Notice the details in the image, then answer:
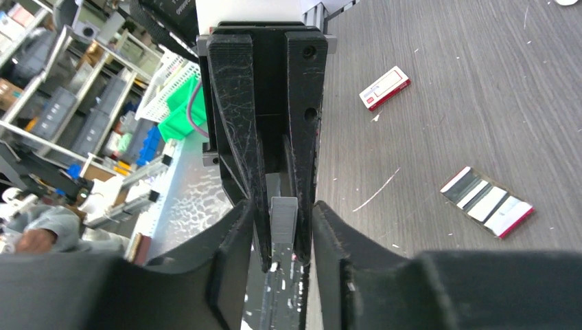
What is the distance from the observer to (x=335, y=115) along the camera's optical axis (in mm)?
493

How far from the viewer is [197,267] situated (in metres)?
0.06

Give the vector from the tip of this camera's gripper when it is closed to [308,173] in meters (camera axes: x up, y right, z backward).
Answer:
(0.015, 0.014, -0.012)

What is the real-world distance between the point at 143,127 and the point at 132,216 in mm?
3057

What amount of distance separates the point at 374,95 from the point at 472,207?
0.21 meters

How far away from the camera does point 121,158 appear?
345.7 cm

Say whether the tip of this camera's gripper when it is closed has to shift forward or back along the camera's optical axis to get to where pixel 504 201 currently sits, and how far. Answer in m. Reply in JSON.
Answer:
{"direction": "forward", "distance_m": 0.123}

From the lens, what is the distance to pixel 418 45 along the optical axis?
1.454ft

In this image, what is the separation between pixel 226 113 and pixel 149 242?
65.6cm

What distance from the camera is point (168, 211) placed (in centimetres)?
72.3

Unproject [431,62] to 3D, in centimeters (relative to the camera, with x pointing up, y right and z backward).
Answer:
(14.8, 20.2, -41.3)

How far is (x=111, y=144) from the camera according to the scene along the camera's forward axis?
3.57m

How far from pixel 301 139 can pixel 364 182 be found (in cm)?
25.3

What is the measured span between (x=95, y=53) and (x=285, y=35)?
453.9 cm

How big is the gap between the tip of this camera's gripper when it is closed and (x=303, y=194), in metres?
0.02

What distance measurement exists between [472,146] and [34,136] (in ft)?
13.33

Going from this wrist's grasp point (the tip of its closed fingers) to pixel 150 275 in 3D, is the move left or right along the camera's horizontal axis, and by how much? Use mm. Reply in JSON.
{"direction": "left", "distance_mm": 17}

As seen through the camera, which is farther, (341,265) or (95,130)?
(95,130)

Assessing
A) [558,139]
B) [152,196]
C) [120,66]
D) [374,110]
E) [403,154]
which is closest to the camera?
[558,139]

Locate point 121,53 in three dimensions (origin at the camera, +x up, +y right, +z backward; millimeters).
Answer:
(1496, -2151, -3821)

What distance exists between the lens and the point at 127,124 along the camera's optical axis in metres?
3.65

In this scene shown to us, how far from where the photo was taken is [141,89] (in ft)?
13.36

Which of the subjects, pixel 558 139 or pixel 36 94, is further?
pixel 36 94

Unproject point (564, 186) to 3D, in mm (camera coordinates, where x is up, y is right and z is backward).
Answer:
(-16, 241, -256)

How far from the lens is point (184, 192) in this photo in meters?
0.71

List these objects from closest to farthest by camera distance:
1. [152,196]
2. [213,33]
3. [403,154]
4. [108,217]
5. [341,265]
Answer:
[341,265] → [213,33] → [403,154] → [152,196] → [108,217]

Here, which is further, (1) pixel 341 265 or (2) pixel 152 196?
(2) pixel 152 196
